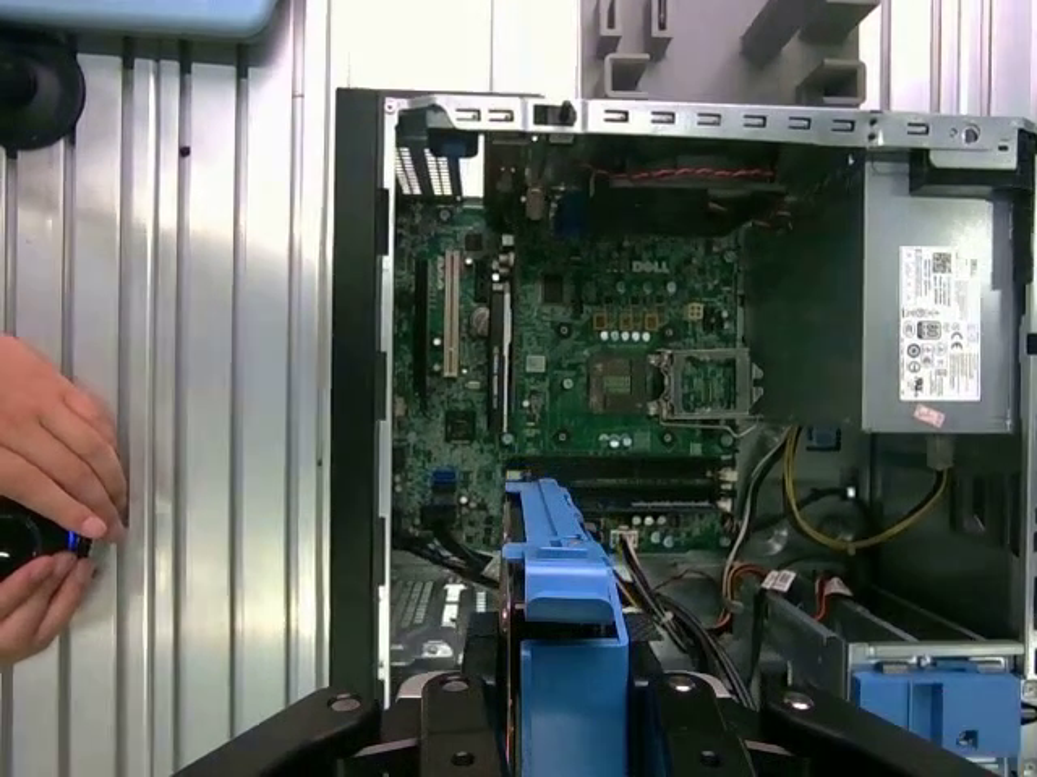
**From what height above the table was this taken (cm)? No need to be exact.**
About 47 cm.

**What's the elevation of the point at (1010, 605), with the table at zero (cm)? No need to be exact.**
About 15 cm.

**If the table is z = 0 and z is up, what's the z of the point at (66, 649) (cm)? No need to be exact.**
About 0 cm.

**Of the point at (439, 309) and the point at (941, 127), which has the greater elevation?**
The point at (941, 127).

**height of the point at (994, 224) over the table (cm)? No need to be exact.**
About 15 cm.

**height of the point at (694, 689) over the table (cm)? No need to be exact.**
About 35 cm.

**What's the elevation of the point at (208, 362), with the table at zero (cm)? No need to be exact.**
About 0 cm.

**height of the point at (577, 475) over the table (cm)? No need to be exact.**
About 2 cm.

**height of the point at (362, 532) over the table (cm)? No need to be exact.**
About 17 cm.

